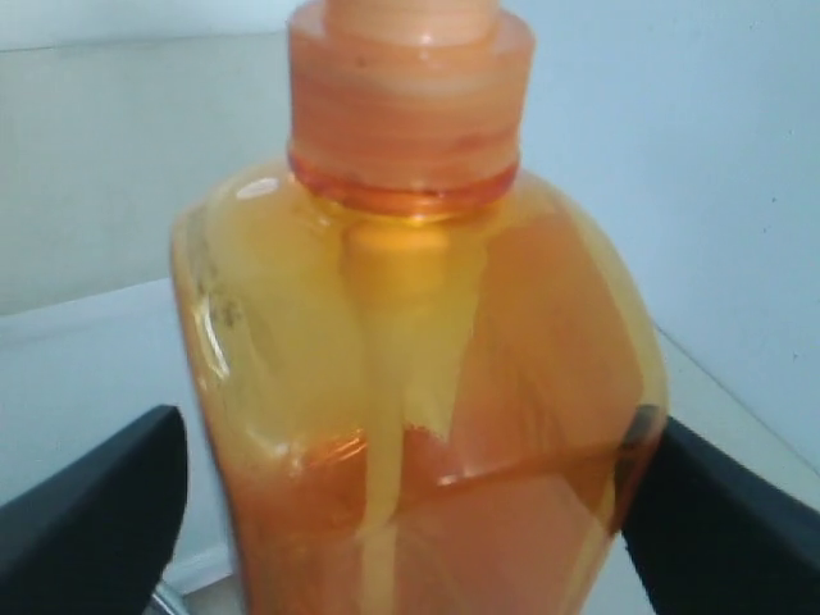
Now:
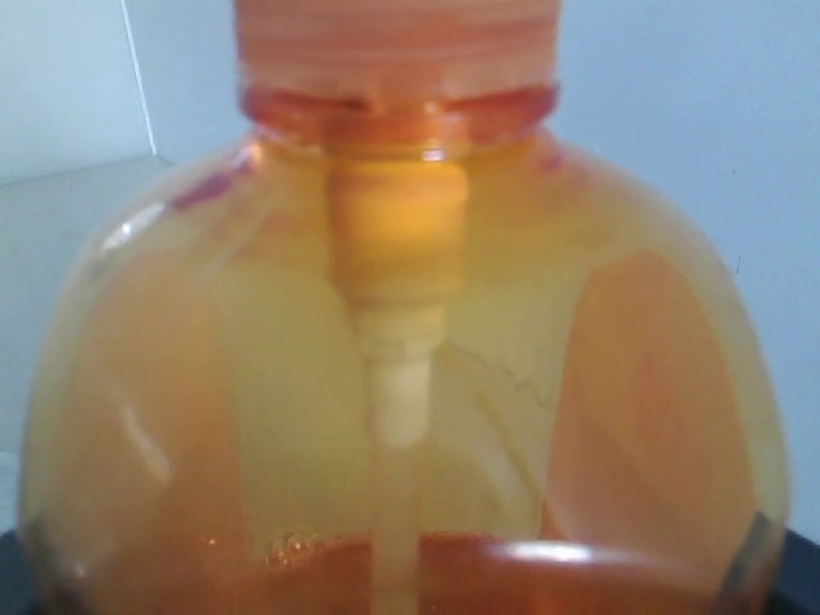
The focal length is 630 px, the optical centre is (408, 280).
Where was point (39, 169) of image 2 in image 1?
[241, 26]
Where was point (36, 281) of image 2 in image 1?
[240, 137]
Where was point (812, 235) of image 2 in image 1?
out of view
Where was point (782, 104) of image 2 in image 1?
out of view
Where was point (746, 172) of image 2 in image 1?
out of view
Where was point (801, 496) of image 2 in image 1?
out of view
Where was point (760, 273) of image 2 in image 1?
out of view
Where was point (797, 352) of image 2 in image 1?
out of view
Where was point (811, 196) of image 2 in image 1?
out of view
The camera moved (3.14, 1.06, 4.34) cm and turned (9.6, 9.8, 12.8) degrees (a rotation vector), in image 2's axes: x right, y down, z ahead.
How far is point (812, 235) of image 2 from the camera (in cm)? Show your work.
In image 1: out of view, so can't triangulate
Depth by eye ≈ 22.6 cm
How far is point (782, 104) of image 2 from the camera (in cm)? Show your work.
In image 1: out of view, so can't triangulate
Depth by eye ≈ 22.0 cm
